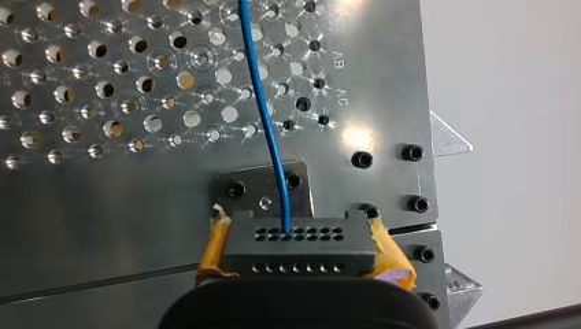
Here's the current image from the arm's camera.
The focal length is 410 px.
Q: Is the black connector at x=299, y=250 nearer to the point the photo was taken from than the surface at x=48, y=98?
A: yes
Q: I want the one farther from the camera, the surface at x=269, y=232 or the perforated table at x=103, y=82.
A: the perforated table at x=103, y=82
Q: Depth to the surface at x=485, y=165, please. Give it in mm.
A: approx. 288 mm
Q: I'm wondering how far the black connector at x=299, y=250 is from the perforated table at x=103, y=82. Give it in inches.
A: approx. 6.1 in
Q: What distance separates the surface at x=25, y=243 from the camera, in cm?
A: approx. 21.3 cm
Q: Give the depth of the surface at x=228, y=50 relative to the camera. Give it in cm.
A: approx. 21.6 cm
